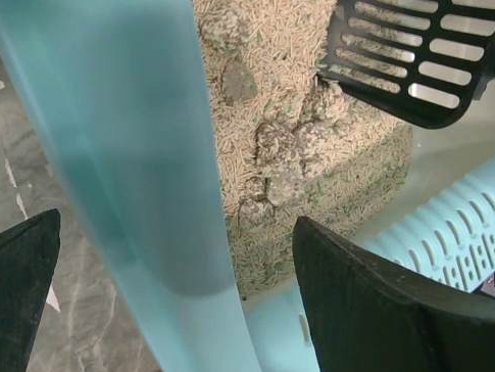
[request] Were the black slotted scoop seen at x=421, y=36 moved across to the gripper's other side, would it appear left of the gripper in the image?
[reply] yes
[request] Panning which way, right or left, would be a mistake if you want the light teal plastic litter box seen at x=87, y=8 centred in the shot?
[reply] right
